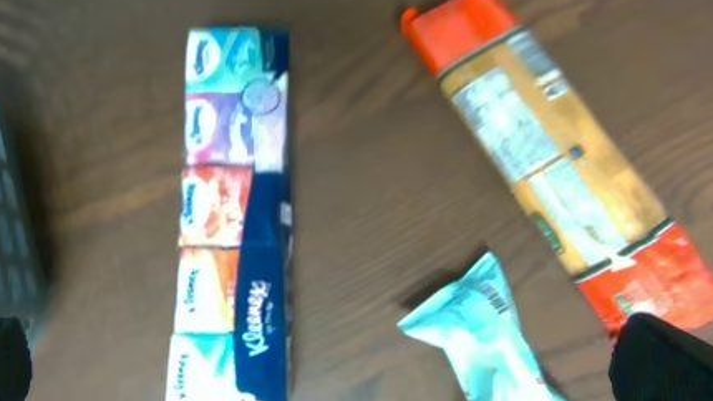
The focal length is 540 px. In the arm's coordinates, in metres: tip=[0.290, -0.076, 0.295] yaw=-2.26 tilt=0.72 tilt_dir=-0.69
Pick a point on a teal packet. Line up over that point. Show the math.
Teal packet: at (494, 367)
Going straight down, the gripper lands at: (326, 336)
Offset right in the image ≈ 0.107 m
Offset up in the image ≈ -0.017 m
Image right, in the arm's axes = (cos(yaw), sin(yaw)) = (cos(-2.26), sin(-2.26)) = (-0.636, -0.772)
Image up, in the arm's axes = (-sin(yaw), cos(yaw)) = (0.772, -0.636)
Move = offset right × image right + offset up × image up = 0.107 × (-0.636, -0.772) + (-0.017) × (0.772, -0.636) = (-0.081, -0.072) m
New position = tip + move = (0.290, -0.076) + (-0.081, -0.072) = (0.209, -0.148) m
Length of the move = √((-0.081)² + (-0.072)²) = 0.108 m
Already lined up (within 0.02 m)? 0.108 ≥ 0.02, so no
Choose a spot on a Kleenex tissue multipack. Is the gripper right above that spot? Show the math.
Kleenex tissue multipack: at (232, 217)
Going straight down, the gripper lands at: (326, 336)
Offset right in the image ≈ -0.060 m
Offset up in the image ≈ 0.075 m
Image right, in the arm's axes = (cos(yaw), sin(yaw)) = (cos(-2.26), sin(-2.26)) = (-0.636, -0.772)
Image up, in the arm's axes = (-sin(yaw), cos(yaw)) = (0.772, -0.636)
Move = offset right × image right + offset up × image up = -0.060 × (-0.636, -0.772) + 0.075 × (0.772, -0.636) = (0.096, -0.001) m
New position = tip + move = (0.290, -0.076) + (0.096, -0.001) = (0.386, -0.077) m
Length of the move = √(0.096² + (-0.001)²) = 0.096 m
Lined up (within 0.02 m)? 0.096 ≥ 0.02, so no
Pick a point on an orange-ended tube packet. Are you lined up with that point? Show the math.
Orange-ended tube packet: at (552, 154)
Going straight down, the gripper lands at: (326, 336)
Offset right in the image ≈ 0.164 m
Offset up in the image ≈ 0.128 m
Image right, in the arm's axes = (cos(yaw), sin(yaw)) = (cos(-2.26), sin(-2.26)) = (-0.636, -0.772)
Image up, in the arm's axes = (-sin(yaw), cos(yaw)) = (0.772, -0.636)
Move = offset right × image right + offset up × image up = 0.164 × (-0.636, -0.772) + 0.128 × (0.772, -0.636) = (-0.005, -0.208) m
New position = tip + move = (0.290, -0.076) + (-0.005, -0.208) = (0.285, -0.284) m
Length of the move = √((-0.005)² + (-0.208)²) = 0.208 m
Lined up (within 0.02 m)? 0.208 ≥ 0.02, so no
